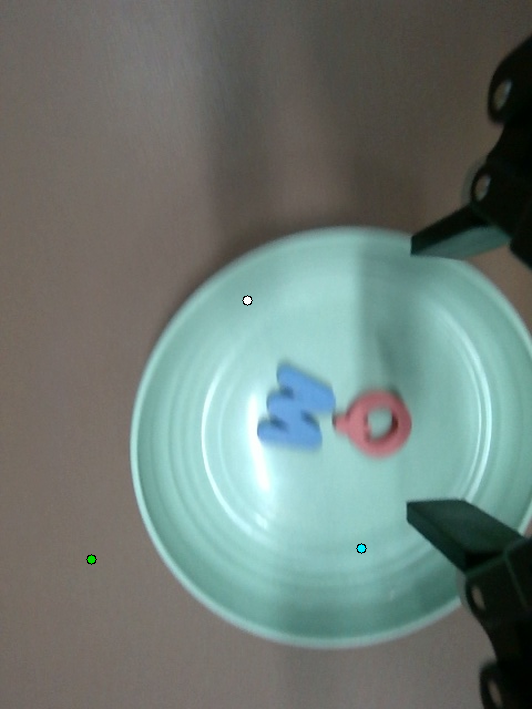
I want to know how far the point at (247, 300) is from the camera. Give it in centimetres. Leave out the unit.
20.0
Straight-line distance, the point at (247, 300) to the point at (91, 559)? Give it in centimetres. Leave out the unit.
15.8
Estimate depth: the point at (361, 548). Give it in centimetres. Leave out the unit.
22.6
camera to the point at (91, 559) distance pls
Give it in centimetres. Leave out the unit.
22.3
